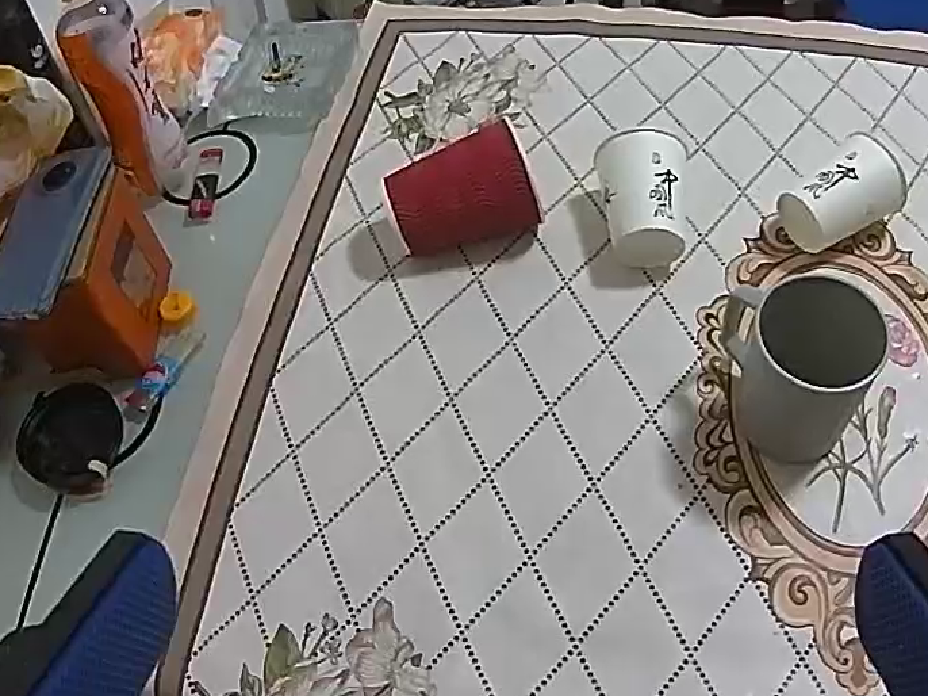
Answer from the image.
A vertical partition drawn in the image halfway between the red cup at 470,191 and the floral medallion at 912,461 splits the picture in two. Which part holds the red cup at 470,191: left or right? left
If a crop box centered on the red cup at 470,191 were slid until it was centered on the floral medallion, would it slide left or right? right
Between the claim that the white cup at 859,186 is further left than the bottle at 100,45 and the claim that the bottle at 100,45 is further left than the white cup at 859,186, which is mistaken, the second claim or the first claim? the first claim
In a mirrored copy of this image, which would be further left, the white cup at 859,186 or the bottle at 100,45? the white cup
